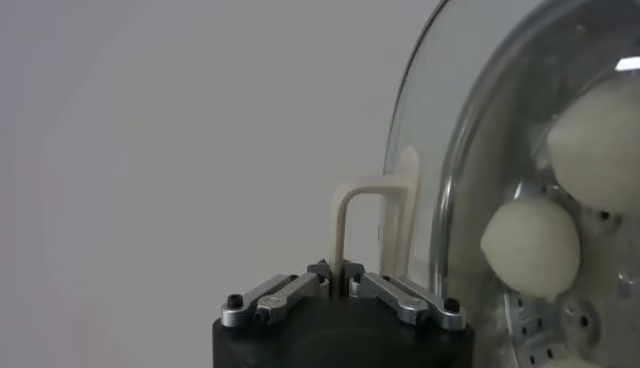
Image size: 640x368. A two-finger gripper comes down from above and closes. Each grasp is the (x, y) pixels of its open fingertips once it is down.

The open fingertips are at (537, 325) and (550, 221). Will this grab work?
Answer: No

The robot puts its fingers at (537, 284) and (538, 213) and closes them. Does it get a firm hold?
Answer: No

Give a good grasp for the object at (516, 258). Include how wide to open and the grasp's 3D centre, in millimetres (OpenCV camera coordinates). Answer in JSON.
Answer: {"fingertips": [[537, 302], [538, 195]], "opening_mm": 80, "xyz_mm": [163, 48, 246]}

